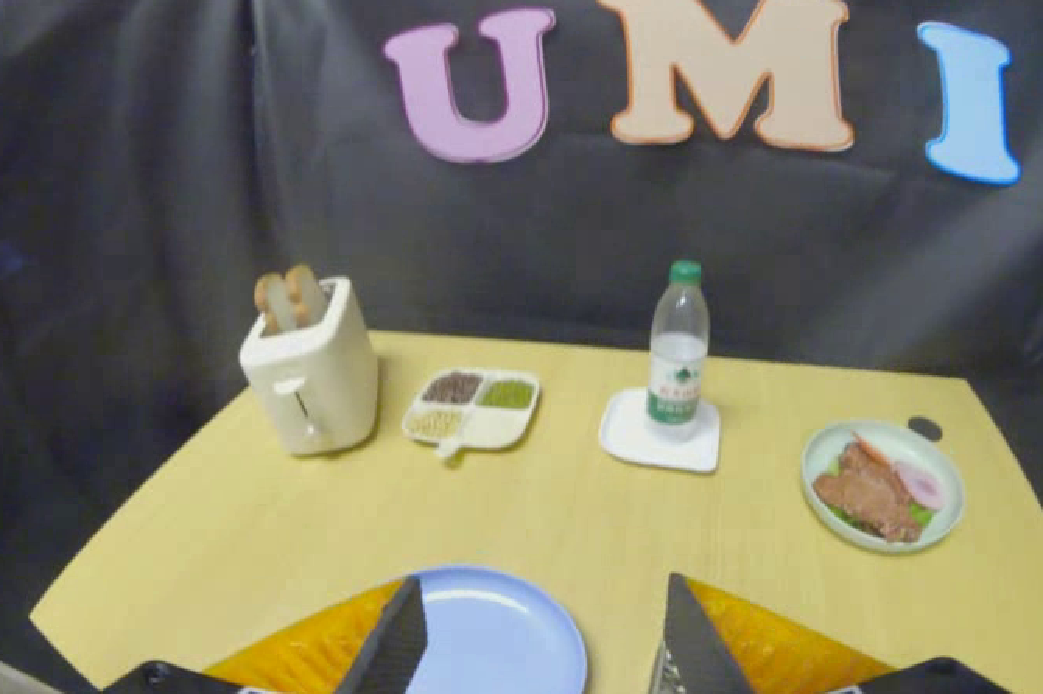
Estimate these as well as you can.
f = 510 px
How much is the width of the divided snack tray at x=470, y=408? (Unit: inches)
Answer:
6.4 inches
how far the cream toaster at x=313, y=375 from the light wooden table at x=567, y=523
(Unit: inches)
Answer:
13.0 inches
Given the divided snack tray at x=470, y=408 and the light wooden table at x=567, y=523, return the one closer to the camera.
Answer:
The light wooden table
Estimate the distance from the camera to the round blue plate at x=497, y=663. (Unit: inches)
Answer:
13.7 inches
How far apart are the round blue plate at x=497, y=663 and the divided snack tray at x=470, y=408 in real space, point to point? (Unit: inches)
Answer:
14.4 inches
